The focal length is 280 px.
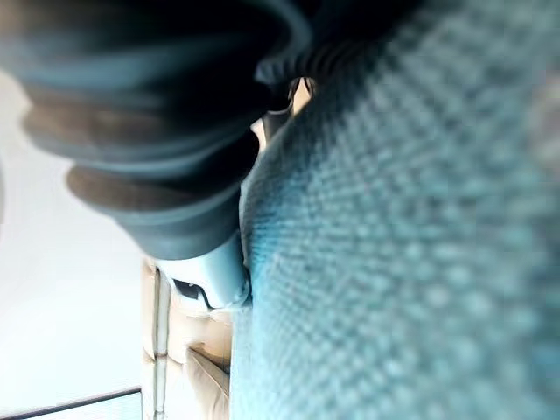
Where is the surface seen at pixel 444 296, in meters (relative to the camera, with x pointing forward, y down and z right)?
(0.046, 0.012, 0.029)

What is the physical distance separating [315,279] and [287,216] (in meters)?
0.021

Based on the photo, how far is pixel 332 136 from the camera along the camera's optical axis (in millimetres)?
69

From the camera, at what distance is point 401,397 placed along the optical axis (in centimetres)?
5.1

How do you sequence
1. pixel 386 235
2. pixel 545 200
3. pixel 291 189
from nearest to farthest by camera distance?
pixel 545 200, pixel 386 235, pixel 291 189

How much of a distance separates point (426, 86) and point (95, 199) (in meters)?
0.073

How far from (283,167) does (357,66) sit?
3.3cm

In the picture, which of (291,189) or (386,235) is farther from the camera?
(291,189)

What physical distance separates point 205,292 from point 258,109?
0.064m

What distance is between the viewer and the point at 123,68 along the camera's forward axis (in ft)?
0.141

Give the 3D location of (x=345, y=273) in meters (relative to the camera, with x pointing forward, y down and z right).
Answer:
(0.066, 0.012, 0.018)

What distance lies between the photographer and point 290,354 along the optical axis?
81 millimetres

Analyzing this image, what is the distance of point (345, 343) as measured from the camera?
64 millimetres

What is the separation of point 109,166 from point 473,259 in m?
0.069

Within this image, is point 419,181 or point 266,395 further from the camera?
point 266,395

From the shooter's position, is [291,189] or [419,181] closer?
[419,181]

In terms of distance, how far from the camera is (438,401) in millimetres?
47

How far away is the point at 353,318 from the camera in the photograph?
63 mm

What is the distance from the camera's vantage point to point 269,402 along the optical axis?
0.299 feet

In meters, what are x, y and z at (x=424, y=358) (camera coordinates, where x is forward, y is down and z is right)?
(0.048, 0.023, 0.027)

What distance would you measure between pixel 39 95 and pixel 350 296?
0.075 m

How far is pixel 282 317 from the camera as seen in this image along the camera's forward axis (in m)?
0.086

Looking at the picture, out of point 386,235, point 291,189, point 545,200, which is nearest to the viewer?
point 545,200
